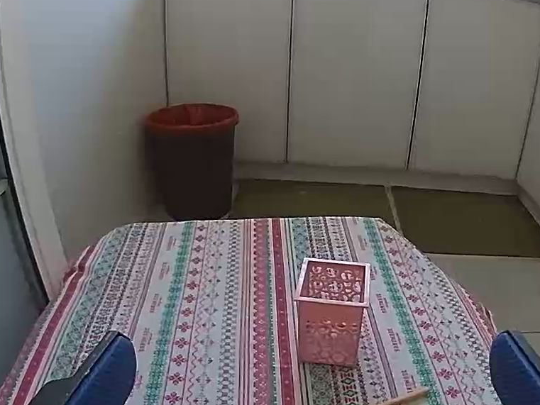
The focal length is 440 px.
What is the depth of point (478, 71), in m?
1.27
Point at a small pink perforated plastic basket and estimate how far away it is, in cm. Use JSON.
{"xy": [340, 303], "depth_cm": 44.1}
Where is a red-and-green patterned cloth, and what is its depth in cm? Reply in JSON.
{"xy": [199, 293], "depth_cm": 59.2}
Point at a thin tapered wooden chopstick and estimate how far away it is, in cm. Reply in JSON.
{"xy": [419, 393], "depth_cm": 45.1}
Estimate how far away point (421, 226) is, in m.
1.30
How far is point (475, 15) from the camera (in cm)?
118.3
